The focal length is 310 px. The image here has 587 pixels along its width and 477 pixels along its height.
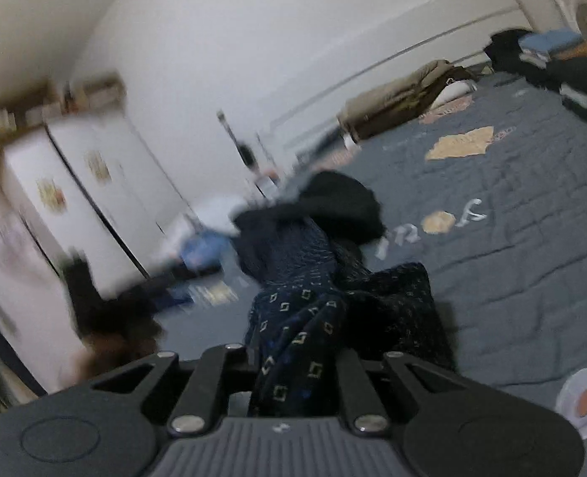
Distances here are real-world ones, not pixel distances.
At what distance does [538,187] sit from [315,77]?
4.980 feet

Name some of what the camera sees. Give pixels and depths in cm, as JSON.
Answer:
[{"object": "white wardrobe", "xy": [86, 187], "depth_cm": 191.2}, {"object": "bed", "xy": [514, 250], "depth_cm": 33.6}]

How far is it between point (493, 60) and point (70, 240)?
2670 mm

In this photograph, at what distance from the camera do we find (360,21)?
1355 mm

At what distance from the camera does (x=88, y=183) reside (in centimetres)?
193.5

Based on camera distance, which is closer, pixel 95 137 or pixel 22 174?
pixel 22 174

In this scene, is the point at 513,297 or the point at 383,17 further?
the point at 383,17

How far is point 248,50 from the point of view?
1679mm

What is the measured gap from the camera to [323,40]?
4.894ft

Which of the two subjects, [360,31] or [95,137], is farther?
[95,137]

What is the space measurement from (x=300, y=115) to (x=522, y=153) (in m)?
1.45

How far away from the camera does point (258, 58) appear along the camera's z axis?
1.69 m

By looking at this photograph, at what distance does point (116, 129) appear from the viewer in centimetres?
227.4

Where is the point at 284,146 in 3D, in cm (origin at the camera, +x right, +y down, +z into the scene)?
(-5.4, -58.6, 193.1)

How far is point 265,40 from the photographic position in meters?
1.61

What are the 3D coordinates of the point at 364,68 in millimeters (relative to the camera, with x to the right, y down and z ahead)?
(389, -923, 1483)

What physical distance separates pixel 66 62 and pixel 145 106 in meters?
0.80

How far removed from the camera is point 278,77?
1.71 m
